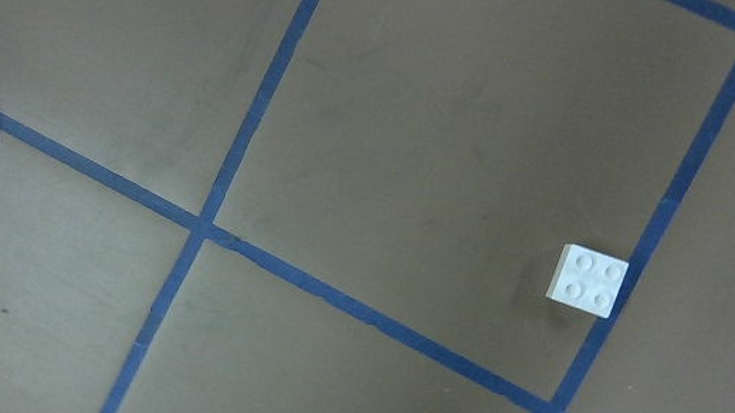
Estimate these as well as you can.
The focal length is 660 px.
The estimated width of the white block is 3.4cm.
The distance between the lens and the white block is 35.8cm.
